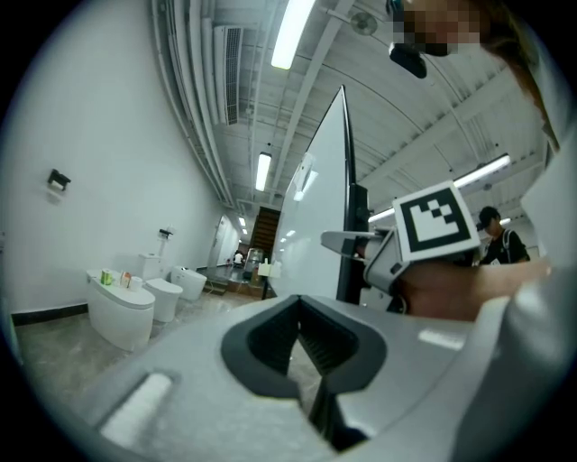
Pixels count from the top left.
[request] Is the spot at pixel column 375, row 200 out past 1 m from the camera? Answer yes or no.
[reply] yes
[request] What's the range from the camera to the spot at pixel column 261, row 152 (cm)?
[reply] 181.4 cm
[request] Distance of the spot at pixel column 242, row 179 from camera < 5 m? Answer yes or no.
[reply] yes
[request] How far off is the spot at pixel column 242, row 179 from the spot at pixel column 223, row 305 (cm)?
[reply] 278.2 cm
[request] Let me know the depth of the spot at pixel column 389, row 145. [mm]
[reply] 1533 mm
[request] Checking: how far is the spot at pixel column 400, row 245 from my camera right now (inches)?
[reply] 3.9 in
